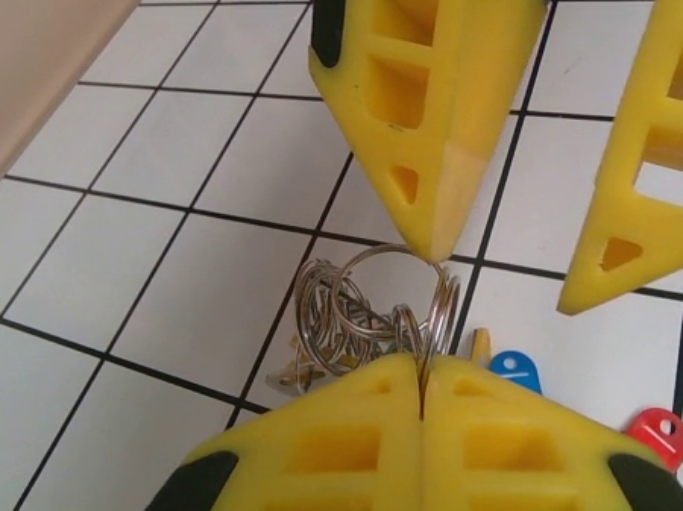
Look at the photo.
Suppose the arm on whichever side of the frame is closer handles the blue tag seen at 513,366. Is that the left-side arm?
No
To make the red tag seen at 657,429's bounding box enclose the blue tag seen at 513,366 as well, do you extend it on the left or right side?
Left
